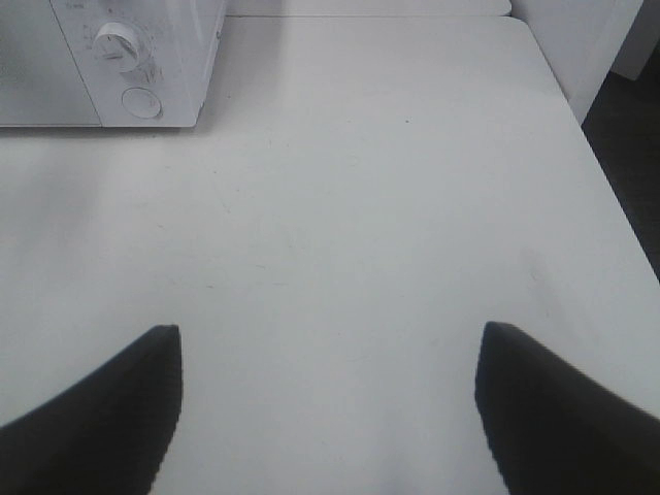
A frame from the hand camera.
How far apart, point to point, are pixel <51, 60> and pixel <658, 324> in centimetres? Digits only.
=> 54.4
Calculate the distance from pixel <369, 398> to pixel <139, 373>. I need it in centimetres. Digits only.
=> 28.6
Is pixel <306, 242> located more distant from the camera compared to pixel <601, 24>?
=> nope
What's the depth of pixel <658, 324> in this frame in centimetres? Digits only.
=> 39.8
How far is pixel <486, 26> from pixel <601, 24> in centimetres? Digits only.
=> 18.1
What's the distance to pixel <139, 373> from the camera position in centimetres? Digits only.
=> 9.4
